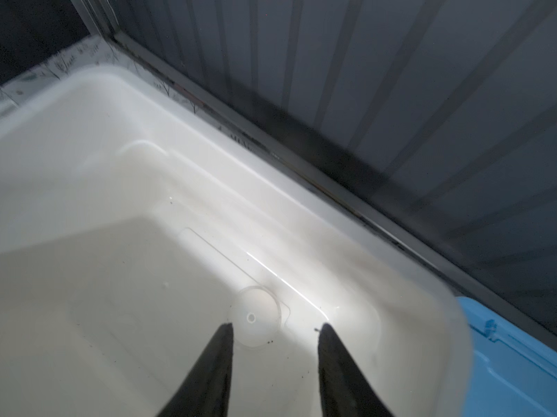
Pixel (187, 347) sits 264 mm from the camera.
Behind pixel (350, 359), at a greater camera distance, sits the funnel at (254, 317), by 205 mm.
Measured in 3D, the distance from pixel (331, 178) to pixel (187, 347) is 289 mm.
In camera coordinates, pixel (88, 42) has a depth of 425 mm.
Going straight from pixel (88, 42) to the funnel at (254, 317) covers 545 mm.
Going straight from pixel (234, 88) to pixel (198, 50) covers 77 mm.
